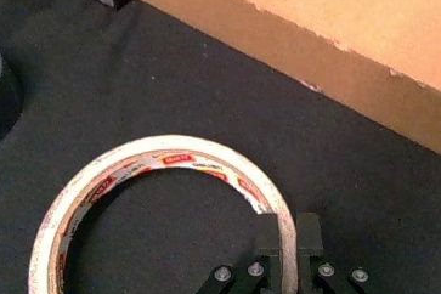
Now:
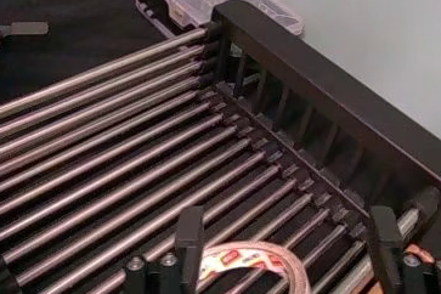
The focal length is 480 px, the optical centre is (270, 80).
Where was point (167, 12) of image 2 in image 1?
out of view
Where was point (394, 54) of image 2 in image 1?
out of view
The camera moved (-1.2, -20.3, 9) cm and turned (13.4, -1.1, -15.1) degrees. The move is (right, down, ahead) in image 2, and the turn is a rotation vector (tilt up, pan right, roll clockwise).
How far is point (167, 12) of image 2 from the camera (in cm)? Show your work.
Same point in image 1: out of view, so can't triangulate
Estimated depth ≈ 45.6 cm
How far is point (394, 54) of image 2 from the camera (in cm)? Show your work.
Same point in image 1: out of view, so can't triangulate
Estimated depth ≈ 39.8 cm
